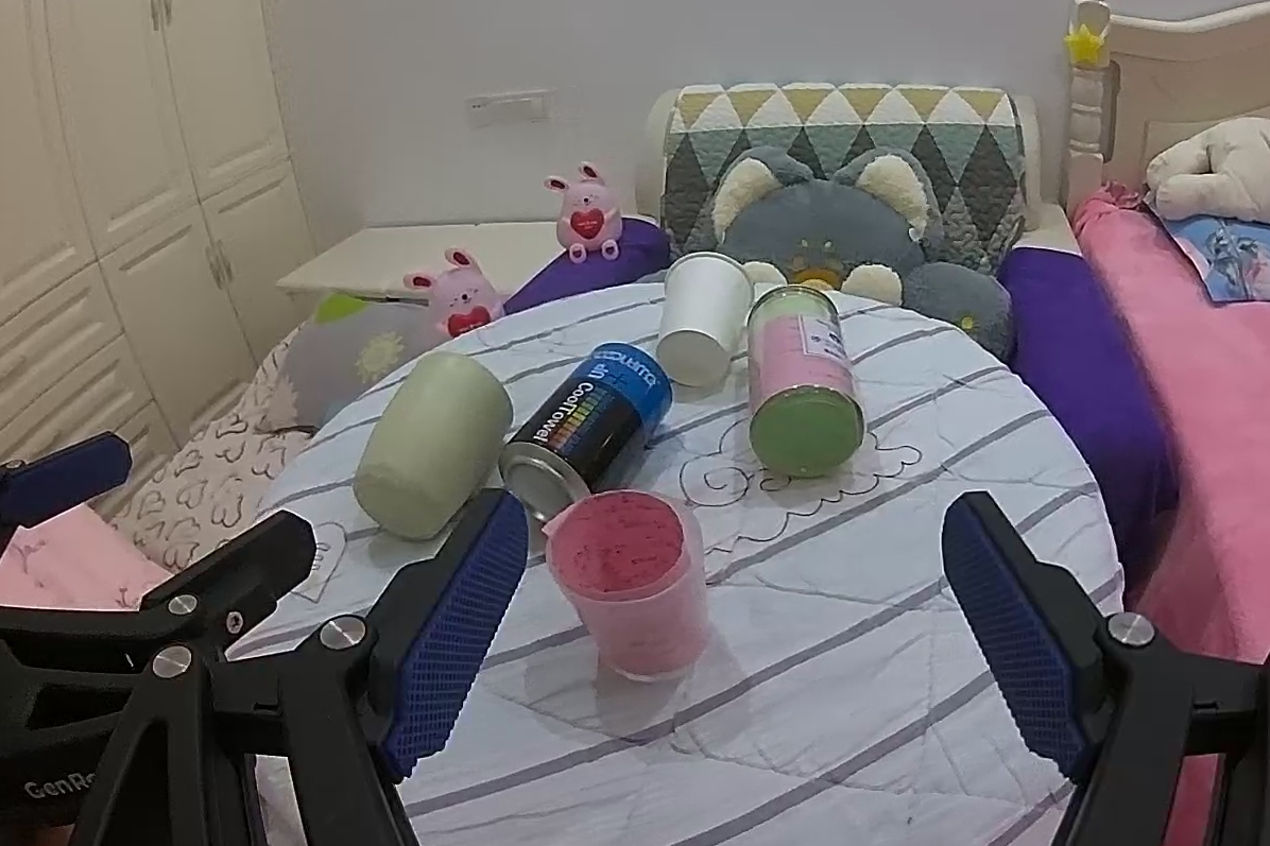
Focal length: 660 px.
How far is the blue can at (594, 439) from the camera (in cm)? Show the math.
True size ≈ 6.3 cm
Edges: (550, 396), (630, 473)
Apparent size = √((630 - 550)² + (473 - 396)²) = 111 px
Depth = focal length · true size / apparent size = 660 · 6.3 / 111 = 37.5 cm
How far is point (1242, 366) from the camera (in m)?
0.64
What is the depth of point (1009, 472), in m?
0.36
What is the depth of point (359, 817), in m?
0.04
